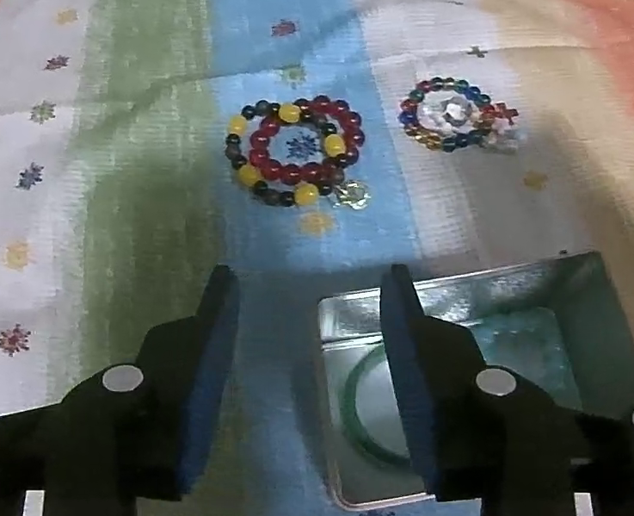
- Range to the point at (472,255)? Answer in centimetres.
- Estimated at 30.1 centimetres.
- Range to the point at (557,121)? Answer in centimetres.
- Estimated at 33.7 centimetres.
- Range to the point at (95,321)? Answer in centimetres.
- Estimated at 27.7 centimetres.
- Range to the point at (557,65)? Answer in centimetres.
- Estimated at 35.8 centimetres.
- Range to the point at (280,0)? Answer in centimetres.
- Estimated at 39.4 centimetres.
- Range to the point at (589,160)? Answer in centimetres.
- Estimated at 32.4 centimetres.
